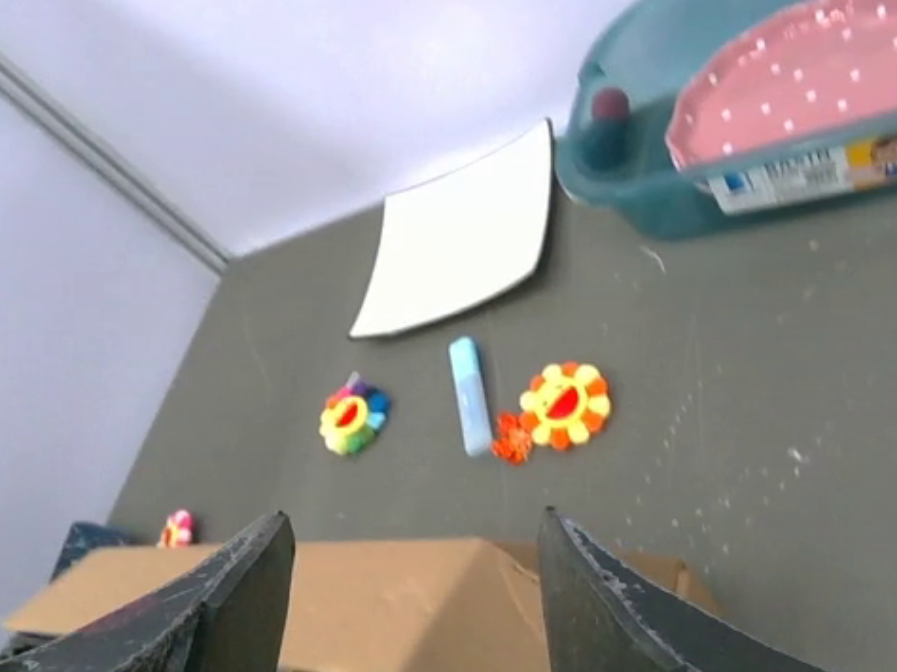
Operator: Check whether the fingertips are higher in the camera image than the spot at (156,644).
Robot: Yes.
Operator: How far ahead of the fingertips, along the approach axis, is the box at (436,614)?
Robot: Roughly 0.7 in.
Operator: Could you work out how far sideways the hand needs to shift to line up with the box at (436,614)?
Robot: 0.2 in right.
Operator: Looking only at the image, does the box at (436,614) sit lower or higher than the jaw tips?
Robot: Lower.
